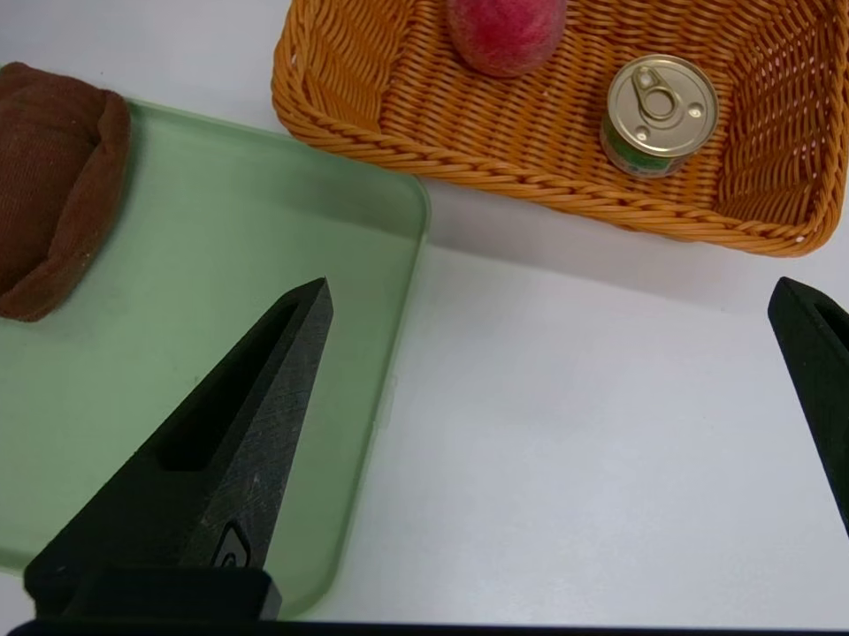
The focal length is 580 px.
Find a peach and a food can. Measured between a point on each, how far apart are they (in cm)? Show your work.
Peach: pixel (504, 29), depth: about 31.5 cm
Food can: pixel (661, 117), depth: about 33.5 cm
Offset in the image plane: about 10.1 cm
Depth offset = 33.5 - 31.5 = 2.0 cm
Straight-line distance = sqrt(offset in the image plane^2 + depth offset^2) = sqrt(10.1^2 + 2.0^2) = 10.3 cm
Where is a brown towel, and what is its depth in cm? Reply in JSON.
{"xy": [24, 213], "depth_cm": 27.9}
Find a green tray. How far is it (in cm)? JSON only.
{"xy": [256, 215], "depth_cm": 34.9}
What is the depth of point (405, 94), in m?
0.362
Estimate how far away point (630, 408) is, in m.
0.351
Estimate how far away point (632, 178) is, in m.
0.366
